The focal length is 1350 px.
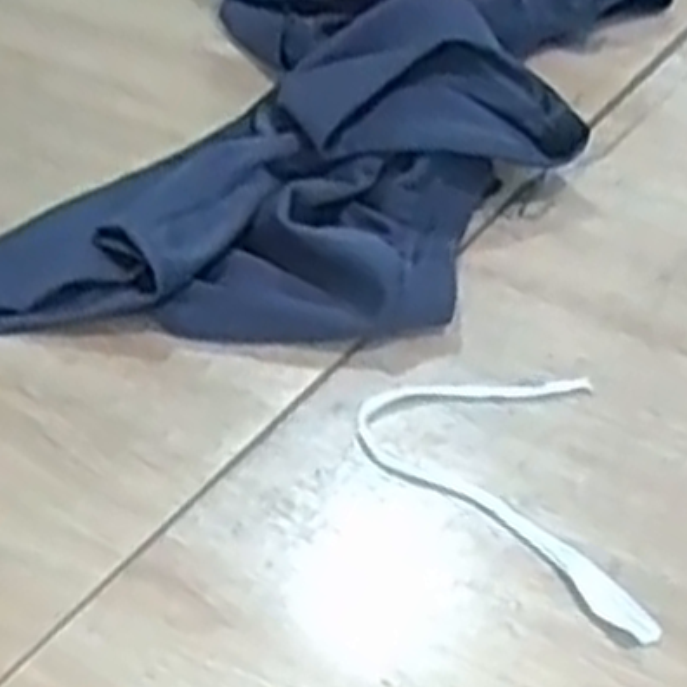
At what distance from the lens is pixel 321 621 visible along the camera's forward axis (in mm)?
671

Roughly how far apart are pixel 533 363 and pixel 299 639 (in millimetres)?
238

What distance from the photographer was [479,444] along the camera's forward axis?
29.81 inches

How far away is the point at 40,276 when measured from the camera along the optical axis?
88.6 cm

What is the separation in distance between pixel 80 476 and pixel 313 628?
17.9 cm

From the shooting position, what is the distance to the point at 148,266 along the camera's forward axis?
0.843 m

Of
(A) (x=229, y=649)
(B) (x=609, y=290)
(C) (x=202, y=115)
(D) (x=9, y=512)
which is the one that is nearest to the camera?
(A) (x=229, y=649)

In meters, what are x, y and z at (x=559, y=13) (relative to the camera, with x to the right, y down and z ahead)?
(0.178, -0.271, 1.130)

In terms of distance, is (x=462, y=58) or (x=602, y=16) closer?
(x=462, y=58)

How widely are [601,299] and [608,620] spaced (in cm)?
26.4

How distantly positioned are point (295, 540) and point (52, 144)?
1.419 ft

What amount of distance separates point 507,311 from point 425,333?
0.190 feet

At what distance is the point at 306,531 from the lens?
722mm

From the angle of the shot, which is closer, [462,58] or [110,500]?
[110,500]

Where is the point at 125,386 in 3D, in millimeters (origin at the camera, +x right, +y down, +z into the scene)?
(-130, 26, 824)

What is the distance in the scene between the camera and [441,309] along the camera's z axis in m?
0.836

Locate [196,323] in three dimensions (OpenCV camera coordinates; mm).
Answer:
(-92, -12, 864)

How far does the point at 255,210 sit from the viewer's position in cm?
90.5

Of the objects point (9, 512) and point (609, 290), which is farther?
point (609, 290)

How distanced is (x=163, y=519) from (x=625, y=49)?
58.0 centimetres

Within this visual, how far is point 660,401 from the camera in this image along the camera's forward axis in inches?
30.32

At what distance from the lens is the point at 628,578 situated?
675mm

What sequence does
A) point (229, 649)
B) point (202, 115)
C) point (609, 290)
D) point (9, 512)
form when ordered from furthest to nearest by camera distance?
point (202, 115), point (609, 290), point (9, 512), point (229, 649)
